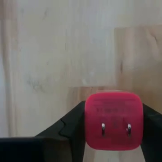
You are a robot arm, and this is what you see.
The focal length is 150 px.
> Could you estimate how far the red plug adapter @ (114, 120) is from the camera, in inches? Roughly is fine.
3in
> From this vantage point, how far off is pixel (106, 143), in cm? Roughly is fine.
9cm
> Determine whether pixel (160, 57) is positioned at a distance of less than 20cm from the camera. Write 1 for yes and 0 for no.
1
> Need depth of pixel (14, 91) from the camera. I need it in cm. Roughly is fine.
15cm
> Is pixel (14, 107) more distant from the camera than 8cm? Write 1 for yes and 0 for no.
1
